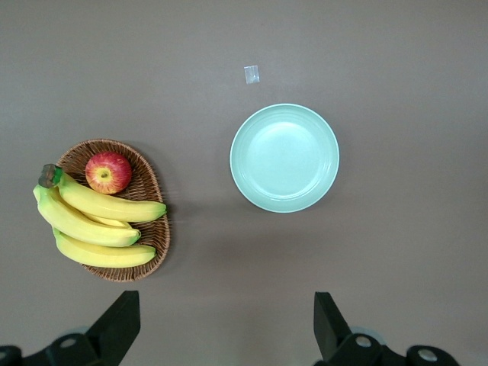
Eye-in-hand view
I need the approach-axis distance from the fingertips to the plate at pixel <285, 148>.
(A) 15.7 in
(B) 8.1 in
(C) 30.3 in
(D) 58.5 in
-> (A) 15.7 in
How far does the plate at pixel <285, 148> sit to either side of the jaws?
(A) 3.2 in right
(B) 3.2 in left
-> (A) 3.2 in right
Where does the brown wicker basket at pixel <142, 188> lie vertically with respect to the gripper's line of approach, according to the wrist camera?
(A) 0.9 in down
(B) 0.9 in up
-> (B) 0.9 in up
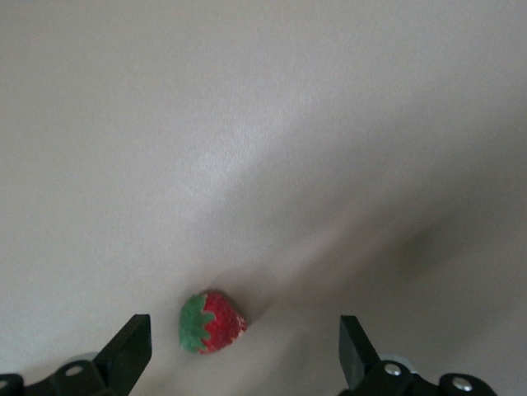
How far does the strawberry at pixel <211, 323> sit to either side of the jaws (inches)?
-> 0.8 in left
